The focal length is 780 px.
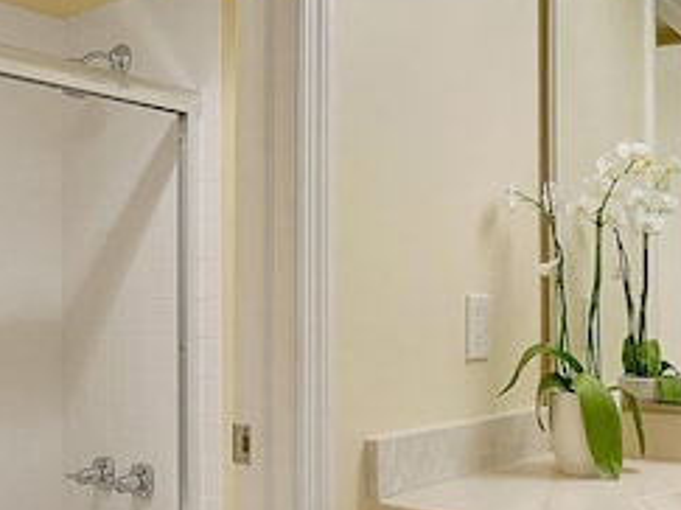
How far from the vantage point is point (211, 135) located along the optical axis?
243 centimetres

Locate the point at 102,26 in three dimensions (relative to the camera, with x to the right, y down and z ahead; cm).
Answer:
(-73, -72, 278)

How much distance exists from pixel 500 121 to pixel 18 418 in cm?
194

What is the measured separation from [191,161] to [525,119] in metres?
1.15

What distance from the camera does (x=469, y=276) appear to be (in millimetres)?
1418

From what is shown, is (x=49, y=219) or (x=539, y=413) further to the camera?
(x=49, y=219)

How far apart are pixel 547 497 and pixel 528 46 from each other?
3.03 feet

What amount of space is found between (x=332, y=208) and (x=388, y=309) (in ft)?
0.65

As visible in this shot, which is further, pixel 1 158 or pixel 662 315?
pixel 1 158

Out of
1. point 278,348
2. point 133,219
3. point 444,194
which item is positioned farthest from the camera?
point 133,219

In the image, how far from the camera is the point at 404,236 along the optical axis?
1.29 meters

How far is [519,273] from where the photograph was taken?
61.0 inches

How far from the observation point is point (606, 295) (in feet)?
5.03

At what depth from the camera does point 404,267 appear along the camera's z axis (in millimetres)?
1291

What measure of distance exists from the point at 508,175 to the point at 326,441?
2.23 feet

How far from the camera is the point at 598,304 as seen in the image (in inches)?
60.1

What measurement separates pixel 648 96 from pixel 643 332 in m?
0.48

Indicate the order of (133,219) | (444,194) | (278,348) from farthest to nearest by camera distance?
(133,219) → (444,194) → (278,348)

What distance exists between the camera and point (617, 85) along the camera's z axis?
5.15 ft

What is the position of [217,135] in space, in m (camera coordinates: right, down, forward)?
(-0.33, -0.34, 2.43)

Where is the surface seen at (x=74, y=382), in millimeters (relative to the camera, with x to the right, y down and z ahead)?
(-845, 433, 2780)

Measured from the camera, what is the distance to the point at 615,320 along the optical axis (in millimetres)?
1519

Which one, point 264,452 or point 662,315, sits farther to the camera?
point 662,315
